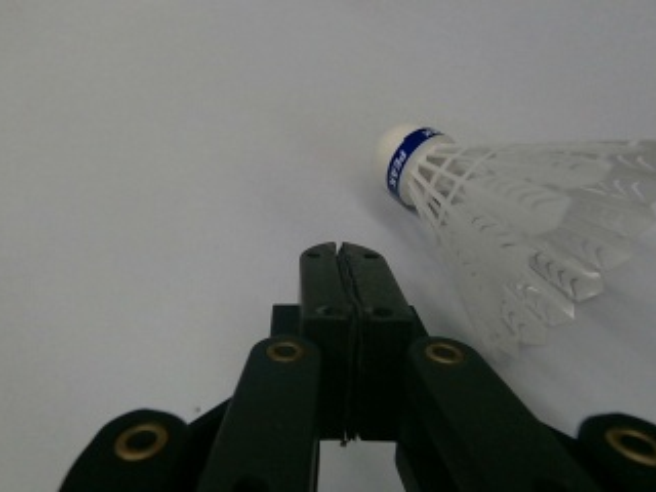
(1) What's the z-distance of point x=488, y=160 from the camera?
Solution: 12.0 cm.
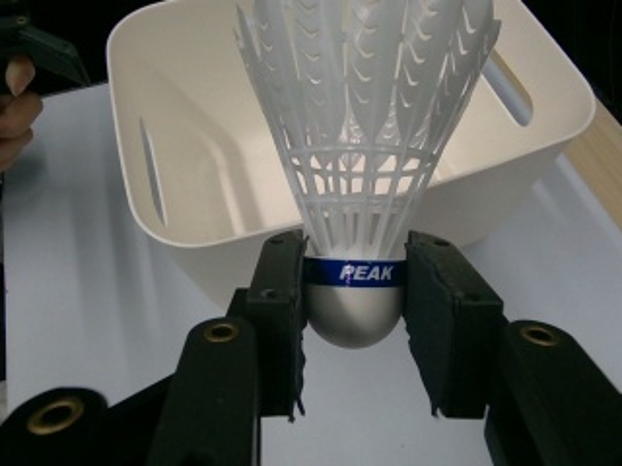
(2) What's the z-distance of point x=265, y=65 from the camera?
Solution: 8.1 cm.
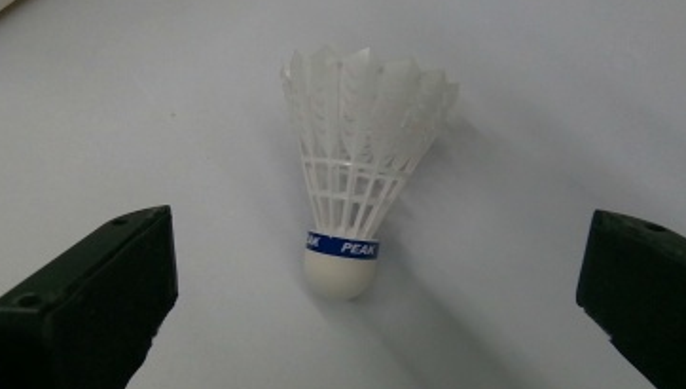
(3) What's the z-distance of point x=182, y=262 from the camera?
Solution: 16.7 cm.
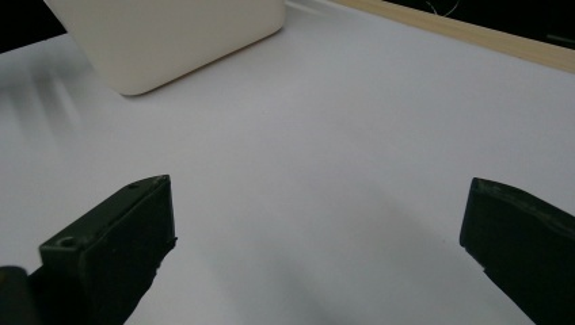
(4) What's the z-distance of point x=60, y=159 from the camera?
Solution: 27.8 cm.
